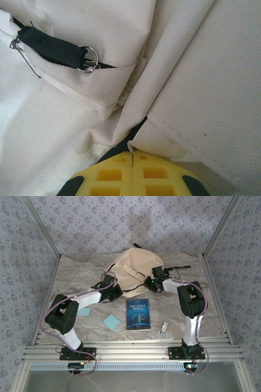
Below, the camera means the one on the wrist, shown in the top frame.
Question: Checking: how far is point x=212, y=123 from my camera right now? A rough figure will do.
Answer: 8 cm.

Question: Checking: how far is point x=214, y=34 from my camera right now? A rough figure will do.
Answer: 8 cm.

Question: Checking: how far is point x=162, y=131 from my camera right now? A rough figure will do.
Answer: 8 cm.

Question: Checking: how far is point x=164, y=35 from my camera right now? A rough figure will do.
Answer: 8 cm.

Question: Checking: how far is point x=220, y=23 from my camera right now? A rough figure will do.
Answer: 8 cm.

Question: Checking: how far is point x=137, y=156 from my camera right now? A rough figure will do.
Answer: 8 cm.

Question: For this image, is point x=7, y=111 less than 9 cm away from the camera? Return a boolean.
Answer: False

